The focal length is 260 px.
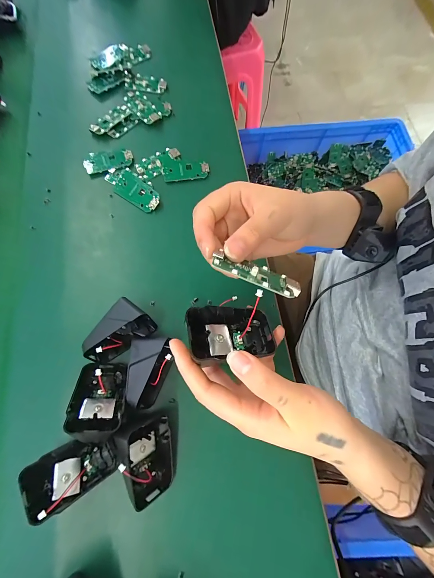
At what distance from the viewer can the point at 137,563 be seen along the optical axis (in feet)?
0.770

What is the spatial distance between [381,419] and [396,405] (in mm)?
23

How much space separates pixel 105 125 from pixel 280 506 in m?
0.545

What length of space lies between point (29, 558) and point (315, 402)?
0.311 meters

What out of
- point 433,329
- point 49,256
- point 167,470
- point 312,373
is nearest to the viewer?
point 433,329

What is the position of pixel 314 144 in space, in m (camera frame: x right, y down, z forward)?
(0.296, -0.440, 0.778)

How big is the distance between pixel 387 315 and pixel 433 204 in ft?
0.426

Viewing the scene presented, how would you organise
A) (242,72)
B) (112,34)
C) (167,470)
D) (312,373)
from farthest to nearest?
1. (242,72)
2. (112,34)
3. (312,373)
4. (167,470)

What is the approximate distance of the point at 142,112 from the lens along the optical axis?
37.5 centimetres

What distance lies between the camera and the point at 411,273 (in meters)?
0.234

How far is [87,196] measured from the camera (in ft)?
1.092

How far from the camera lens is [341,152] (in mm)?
789

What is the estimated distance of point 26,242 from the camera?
306 mm

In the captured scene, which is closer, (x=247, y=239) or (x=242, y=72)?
(x=247, y=239)

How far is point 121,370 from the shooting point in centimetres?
26.8

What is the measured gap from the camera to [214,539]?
264 millimetres

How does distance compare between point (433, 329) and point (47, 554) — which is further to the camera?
point (47, 554)

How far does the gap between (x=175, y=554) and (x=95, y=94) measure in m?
0.583

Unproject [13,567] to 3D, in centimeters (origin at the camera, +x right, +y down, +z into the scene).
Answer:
(-19.1, 26.1, 23.9)

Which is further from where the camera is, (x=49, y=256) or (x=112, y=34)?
(x=112, y=34)

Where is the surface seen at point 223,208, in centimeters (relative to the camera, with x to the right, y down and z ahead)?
(0.5, -6.3, 19.9)

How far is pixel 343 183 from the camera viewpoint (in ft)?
2.550

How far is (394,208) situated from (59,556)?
0.527 metres
